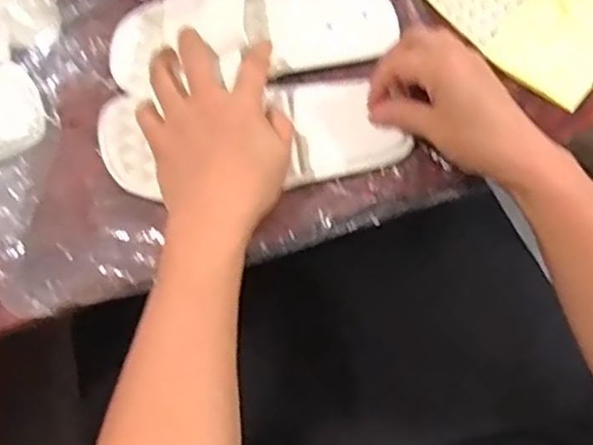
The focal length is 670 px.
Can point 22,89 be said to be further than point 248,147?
Yes

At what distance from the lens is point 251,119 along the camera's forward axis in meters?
0.448

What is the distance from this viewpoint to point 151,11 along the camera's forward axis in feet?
1.858

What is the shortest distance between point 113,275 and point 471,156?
0.860ft

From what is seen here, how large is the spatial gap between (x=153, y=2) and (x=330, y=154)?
0.214m

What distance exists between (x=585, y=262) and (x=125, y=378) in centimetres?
30.0

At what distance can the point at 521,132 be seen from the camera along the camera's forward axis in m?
0.450

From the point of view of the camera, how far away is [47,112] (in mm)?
520

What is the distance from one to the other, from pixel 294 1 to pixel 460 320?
300 millimetres

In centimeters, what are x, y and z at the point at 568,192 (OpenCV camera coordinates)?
(17.9, -2.0, 44.0)

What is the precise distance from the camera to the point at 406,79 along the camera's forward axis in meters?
0.470

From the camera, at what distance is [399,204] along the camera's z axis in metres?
0.488

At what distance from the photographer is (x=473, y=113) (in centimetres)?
45.1

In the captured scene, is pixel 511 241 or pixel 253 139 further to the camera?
pixel 511 241

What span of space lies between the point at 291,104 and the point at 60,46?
19.4cm

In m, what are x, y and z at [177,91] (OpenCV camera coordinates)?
(-0.084, -0.093, 0.470)

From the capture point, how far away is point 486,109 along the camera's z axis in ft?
1.478

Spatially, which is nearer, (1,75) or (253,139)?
(253,139)

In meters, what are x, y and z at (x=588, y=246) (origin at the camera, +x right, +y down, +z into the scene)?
(0.191, 0.016, 0.438)

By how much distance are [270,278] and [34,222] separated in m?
0.200

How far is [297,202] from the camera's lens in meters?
0.491

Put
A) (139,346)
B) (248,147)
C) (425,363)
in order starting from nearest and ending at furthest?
(139,346), (248,147), (425,363)

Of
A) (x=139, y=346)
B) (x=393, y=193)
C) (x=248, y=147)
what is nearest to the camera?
(x=139, y=346)
